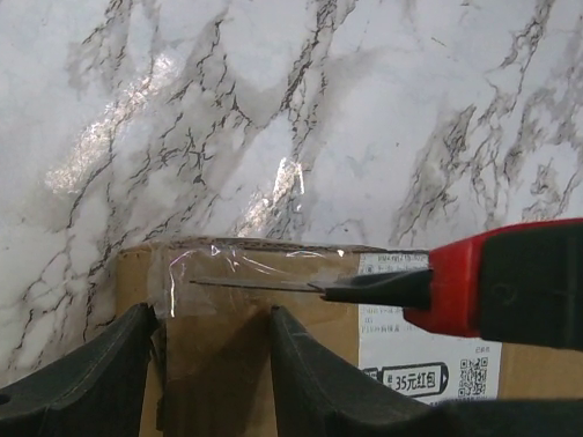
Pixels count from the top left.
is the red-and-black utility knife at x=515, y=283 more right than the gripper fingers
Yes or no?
Yes.
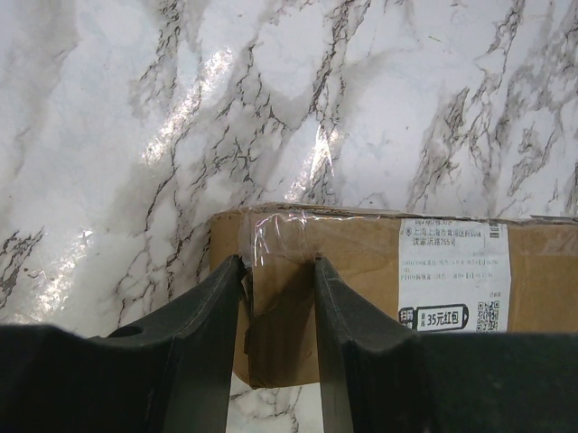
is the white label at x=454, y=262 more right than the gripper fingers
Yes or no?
Yes.
